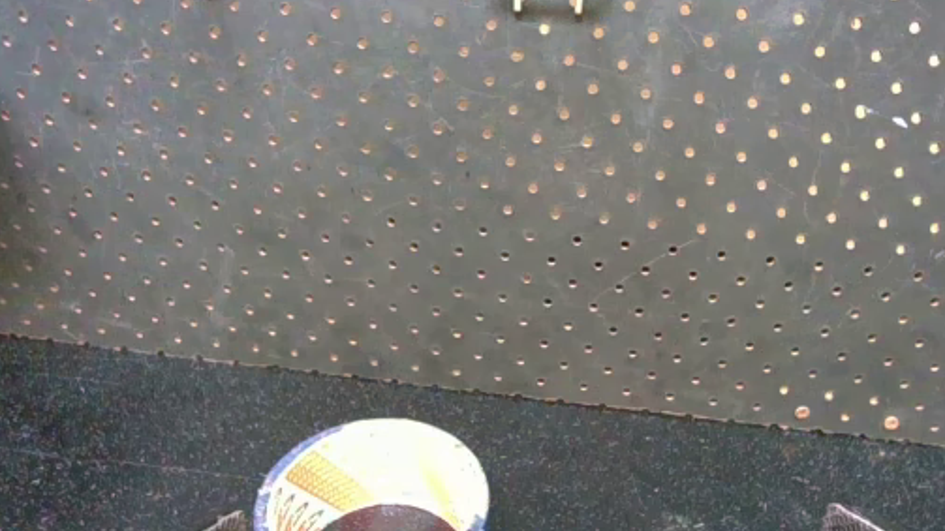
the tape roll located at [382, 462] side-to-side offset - Left: 2.9 inches
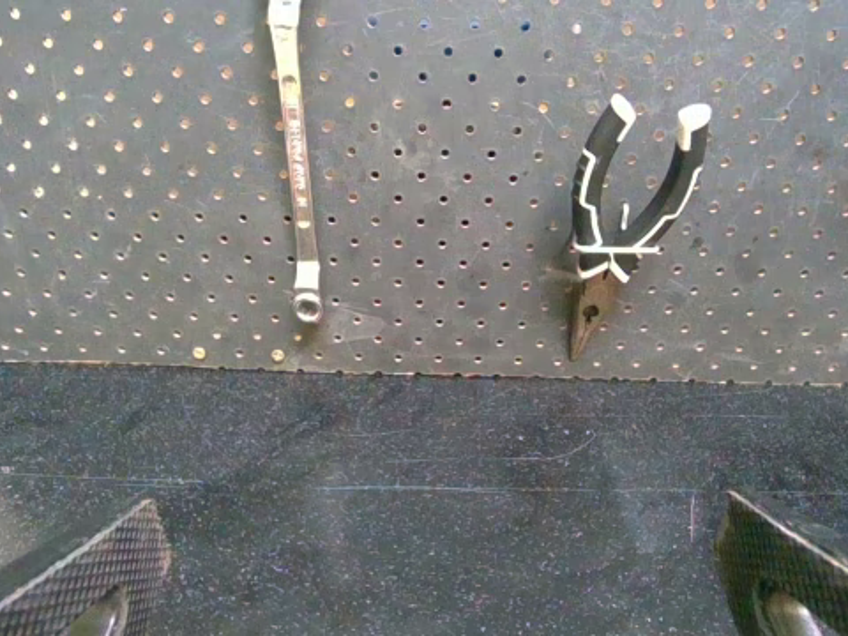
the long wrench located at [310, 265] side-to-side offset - Left: 3.3 inches
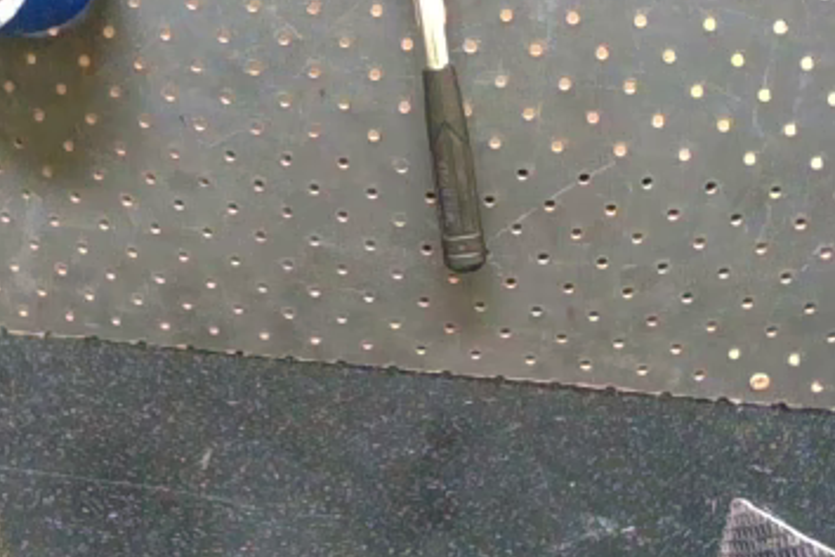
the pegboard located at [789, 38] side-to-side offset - Right: 6.1 inches
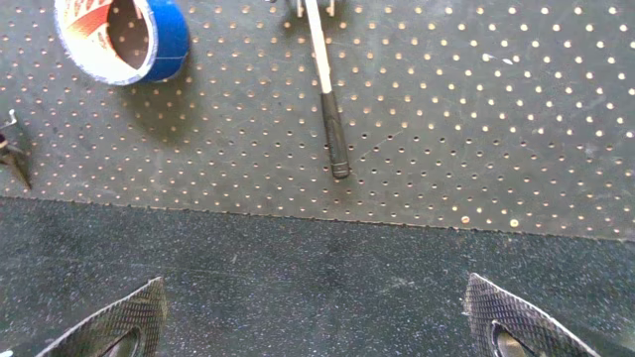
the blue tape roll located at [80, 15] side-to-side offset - Left: 8.4 inches
